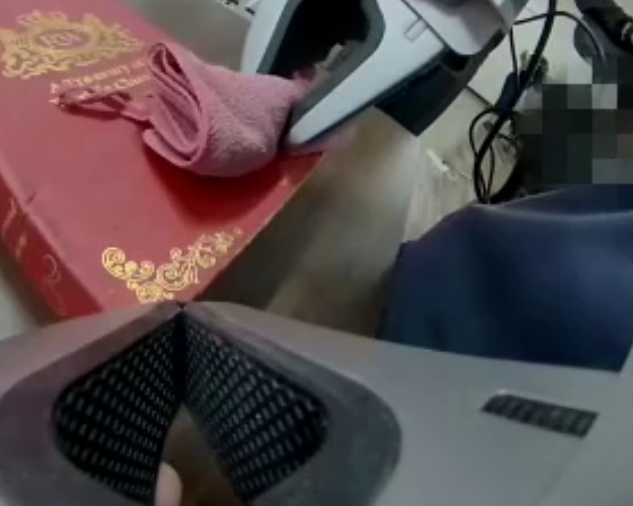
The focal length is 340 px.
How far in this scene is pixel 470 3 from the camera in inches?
5.49

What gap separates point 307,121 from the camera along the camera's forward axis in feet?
0.56

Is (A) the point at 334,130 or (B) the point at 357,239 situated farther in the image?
(B) the point at 357,239

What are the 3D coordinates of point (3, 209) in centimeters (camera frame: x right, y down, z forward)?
(-11.4, -0.8, 9.4)

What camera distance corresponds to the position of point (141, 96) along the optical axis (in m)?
0.16

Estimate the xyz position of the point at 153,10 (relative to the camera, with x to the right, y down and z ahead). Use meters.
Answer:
(-0.190, -0.301, 0.320)

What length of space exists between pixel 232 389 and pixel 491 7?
0.19 metres

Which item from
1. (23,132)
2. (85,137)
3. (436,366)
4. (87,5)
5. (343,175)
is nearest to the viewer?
(436,366)

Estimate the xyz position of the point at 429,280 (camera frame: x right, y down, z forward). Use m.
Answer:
(0.076, 0.020, 0.250)

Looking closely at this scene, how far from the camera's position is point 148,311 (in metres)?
0.10

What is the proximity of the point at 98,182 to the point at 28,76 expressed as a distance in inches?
3.20

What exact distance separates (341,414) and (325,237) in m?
0.20

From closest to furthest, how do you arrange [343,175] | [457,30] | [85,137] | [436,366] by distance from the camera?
[436,366] → [85,137] → [457,30] → [343,175]

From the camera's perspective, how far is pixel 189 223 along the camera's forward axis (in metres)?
0.13

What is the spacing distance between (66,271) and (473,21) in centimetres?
20.2

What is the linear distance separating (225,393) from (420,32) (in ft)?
0.56

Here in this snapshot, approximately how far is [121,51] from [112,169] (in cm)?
10.8

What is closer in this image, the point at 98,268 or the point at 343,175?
the point at 98,268

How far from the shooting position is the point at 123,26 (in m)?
0.18

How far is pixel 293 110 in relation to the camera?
17.2 centimetres

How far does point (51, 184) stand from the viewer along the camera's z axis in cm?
10.2

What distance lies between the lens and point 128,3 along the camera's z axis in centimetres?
29.5

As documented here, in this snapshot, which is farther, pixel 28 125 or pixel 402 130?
pixel 402 130
